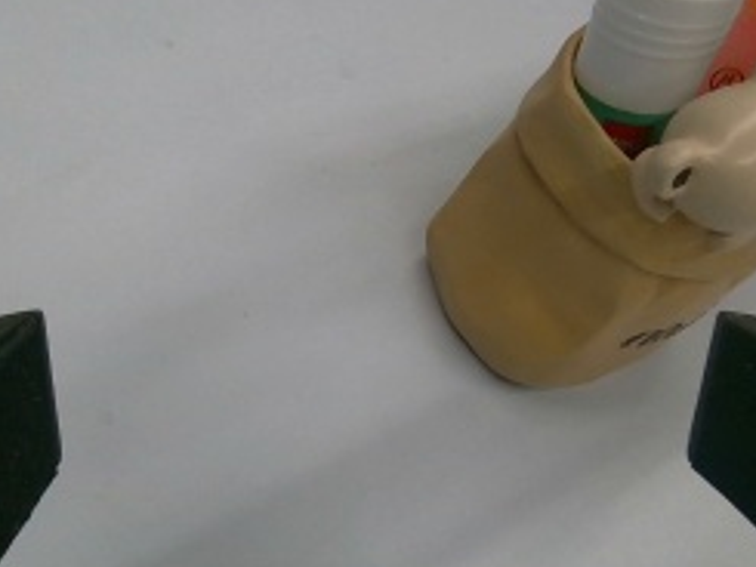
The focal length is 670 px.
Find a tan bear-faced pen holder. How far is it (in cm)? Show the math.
Pixel: (572, 278)
Edges: (506, 127), (726, 291)
Size in the image = √((726 - 506)² + (291 - 127)²) = 274 px
True size ≈ 6.6 cm
Depth = focal length × true size / size in the image = 670 × 6.6 / 274 = 16.1 cm
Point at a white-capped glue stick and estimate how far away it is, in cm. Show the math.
Pixel: (668, 1)
Edges: (594, 10), (708, 66)
Size in the image = √((708 - 594)² + (66 - 10)²) = 127 px
True size ≈ 2.5 cm
Depth = focal length × true size / size in the image = 670 × 2.5 / 127 = 13.2 cm
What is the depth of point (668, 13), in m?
0.12
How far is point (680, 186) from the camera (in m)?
0.12
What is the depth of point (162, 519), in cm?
16.0
